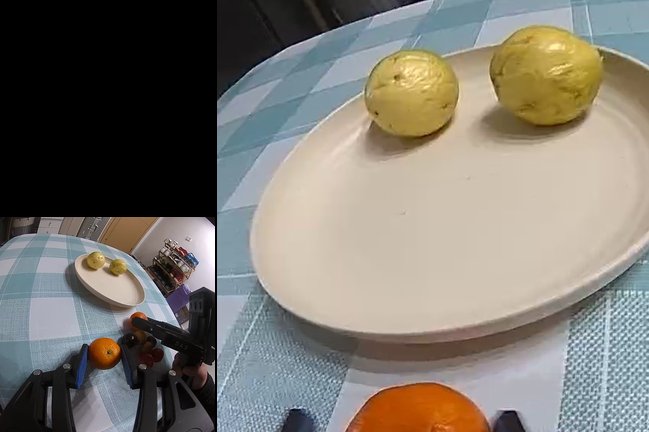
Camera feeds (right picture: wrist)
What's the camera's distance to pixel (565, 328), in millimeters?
141 mm
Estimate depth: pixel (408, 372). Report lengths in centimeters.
14.9 cm
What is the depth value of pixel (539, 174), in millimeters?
196 mm
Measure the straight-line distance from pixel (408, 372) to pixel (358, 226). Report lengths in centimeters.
8.4 cm
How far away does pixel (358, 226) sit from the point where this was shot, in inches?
8.4 in
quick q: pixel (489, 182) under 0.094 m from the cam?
No
